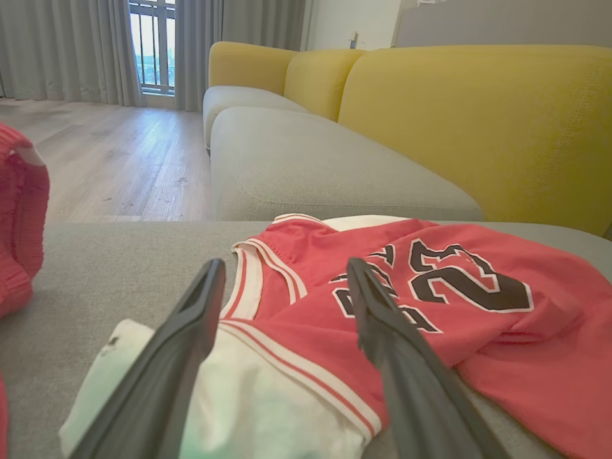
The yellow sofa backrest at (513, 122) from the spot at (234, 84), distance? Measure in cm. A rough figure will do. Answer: 224
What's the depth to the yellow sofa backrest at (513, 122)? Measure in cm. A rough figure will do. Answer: 70
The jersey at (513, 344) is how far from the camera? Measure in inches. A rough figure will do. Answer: 9
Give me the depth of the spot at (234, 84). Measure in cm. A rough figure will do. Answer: 247
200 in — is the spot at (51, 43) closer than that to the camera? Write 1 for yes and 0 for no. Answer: 1
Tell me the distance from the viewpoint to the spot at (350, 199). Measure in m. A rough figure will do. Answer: 0.59
